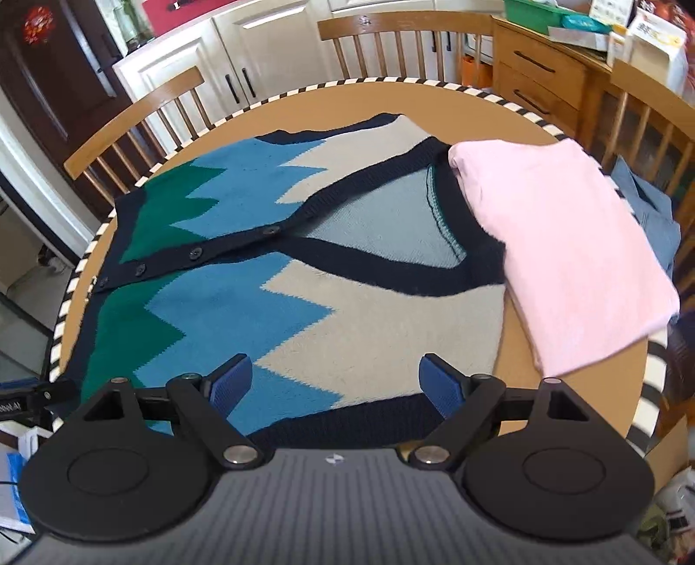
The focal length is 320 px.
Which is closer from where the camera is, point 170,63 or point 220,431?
point 220,431

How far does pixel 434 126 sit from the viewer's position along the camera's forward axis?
442mm

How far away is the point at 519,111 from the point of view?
0.435 metres

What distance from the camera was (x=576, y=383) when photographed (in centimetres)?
20.8

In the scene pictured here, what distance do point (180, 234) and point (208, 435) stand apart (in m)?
0.397

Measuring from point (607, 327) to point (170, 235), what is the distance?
0.520 metres

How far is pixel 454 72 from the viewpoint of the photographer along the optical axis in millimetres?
1089

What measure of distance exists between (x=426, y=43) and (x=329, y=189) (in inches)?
45.91

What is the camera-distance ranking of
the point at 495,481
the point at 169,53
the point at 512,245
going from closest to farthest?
the point at 495,481 → the point at 512,245 → the point at 169,53

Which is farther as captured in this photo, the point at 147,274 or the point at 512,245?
the point at 147,274

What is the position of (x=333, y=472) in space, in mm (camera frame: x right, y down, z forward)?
(0, 34, 52)

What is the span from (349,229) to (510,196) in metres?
0.184

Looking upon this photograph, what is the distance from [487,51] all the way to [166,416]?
1314mm

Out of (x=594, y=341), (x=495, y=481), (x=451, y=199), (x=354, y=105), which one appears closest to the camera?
(x=495, y=481)

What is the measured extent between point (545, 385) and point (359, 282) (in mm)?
228

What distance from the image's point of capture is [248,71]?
103.7 centimetres

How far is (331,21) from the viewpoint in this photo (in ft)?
2.098

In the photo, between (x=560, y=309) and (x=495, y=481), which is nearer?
(x=495, y=481)

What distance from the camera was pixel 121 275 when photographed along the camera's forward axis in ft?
1.278

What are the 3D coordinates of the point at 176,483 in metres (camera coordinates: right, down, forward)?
(-0.028, 0.035, 0.045)

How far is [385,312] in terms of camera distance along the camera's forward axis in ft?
0.909

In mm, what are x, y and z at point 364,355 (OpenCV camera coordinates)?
(23, 56, 259)

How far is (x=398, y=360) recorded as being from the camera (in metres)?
0.250
